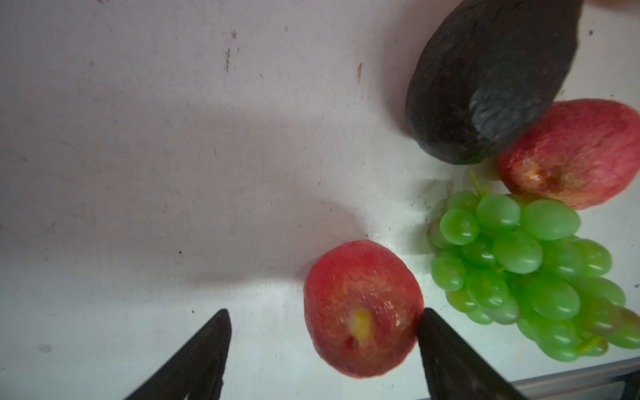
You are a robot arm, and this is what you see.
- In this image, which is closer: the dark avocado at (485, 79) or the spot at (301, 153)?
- The dark avocado at (485, 79).
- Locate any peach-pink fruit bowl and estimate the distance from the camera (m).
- Not in the image.
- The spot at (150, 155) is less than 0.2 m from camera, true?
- Yes.
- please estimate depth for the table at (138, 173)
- 0.109 m.
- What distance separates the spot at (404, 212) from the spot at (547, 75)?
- 0.084 m.
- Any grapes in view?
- Yes.
